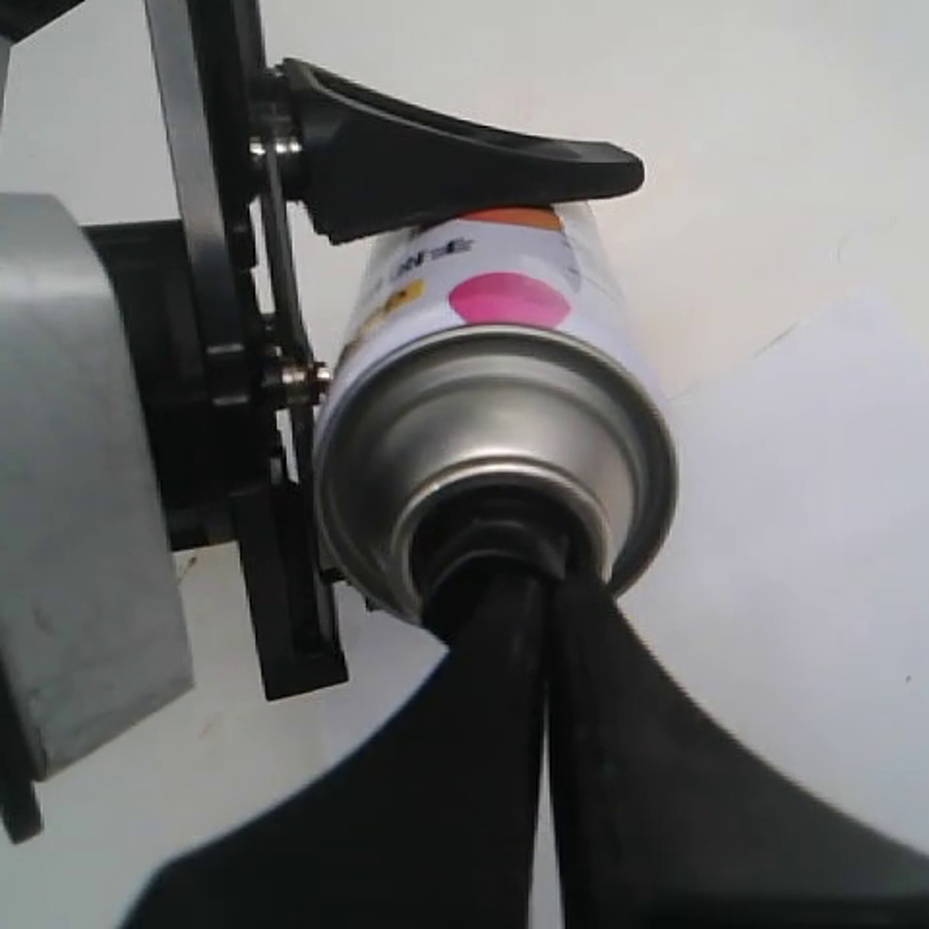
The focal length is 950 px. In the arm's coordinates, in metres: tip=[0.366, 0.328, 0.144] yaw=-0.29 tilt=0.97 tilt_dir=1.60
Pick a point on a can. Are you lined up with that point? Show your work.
Can: at (498, 415)
Spot straight below the gripper: (780, 852)
Gap right in the picture: about -0.004 m
Gap up in the picture: about 0.038 m
Picture right, in the arm's axes = (cos(yaw), sin(yaw)) = (cos(-0.29), sin(-0.29)) = (0.958, -0.286)
Picture up, in the arm's axes = (-sin(yaw), cos(yaw)) = (0.286, 0.958)
Move = gap right * picture right + gap up * picture up = -0.004 * (0.958, -0.286) + 0.038 * (0.286, 0.958) = (0.007, 0.038) m
New position = tip + move = (0.366, 0.328) + (0.007, 0.038) = (0.373, 0.366) m
Distance to move = sqrt(0.007^2 + 0.038^2) = 0.039 m
Lined up (within 0.02 m)? 0.039 >= 0.02, so no
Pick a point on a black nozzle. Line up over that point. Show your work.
Black nozzle: at (473, 519)
Spot straight below the gripper: (780, 852)
Gap right in the picture: about -0.007 m
Gap up in the picture: about 0.022 m
Picture right, in the arm's axes = (cos(yaw), sin(yaw)) = (cos(-0.29), sin(-0.29)) = (0.958, -0.286)
Picture up, in the arm's axes = (-sin(yaw), cos(yaw)) = (0.286, 0.958)
Move = gap right * picture right + gap up * picture up = -0.007 * (0.958, -0.286) + 0.022 * (0.286, 0.958) = (0.000, 0.023) m
New position = tip + move = (0.366, 0.328) + (0.000, 0.023) = (0.366, 0.351) m
Distance to move = sqrt(0.000^2 + 0.023^2) = 0.023 m
Already lined up (within 0.02 m)? 0.023 >= 0.02, so no
